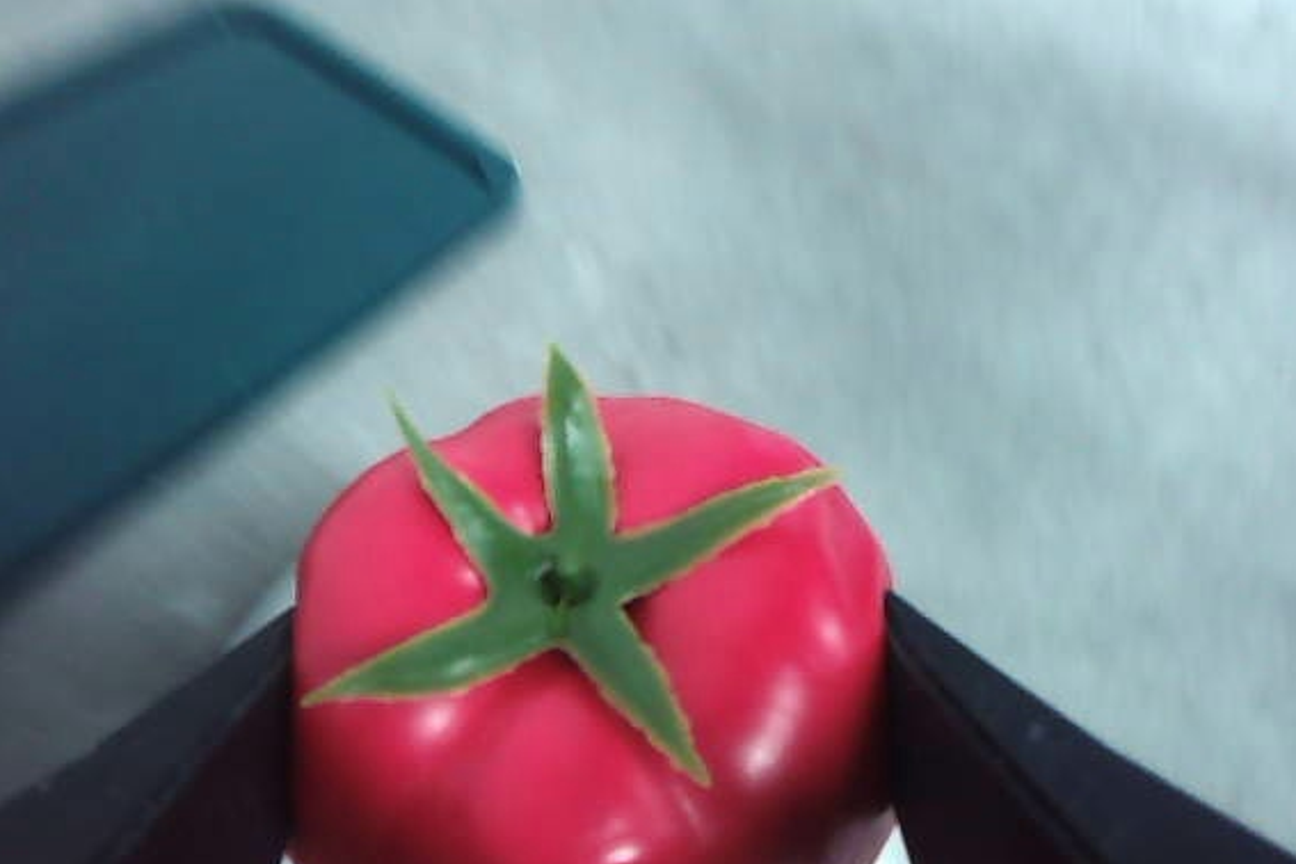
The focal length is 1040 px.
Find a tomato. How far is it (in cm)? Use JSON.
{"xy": [602, 716], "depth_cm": 9.5}
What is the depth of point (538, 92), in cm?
42.0
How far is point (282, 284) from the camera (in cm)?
33.2
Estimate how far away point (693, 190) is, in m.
0.401
